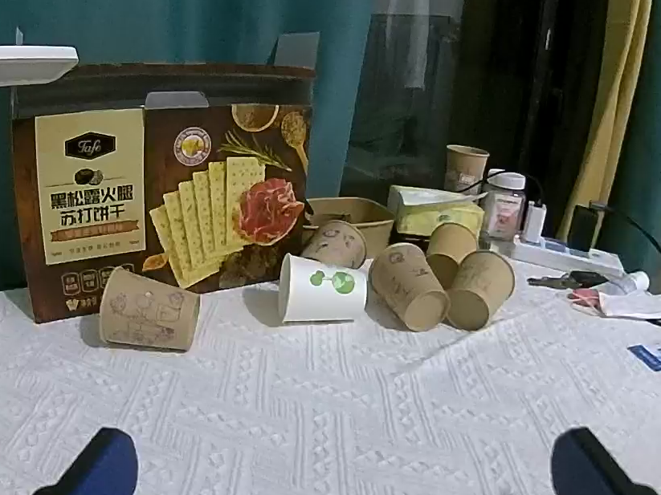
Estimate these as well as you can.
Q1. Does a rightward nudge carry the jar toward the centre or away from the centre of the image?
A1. away from the centre

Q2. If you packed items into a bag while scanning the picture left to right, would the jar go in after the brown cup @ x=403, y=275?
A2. yes

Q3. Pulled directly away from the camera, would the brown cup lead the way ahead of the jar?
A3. no

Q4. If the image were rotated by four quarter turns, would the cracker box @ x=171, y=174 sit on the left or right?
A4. left

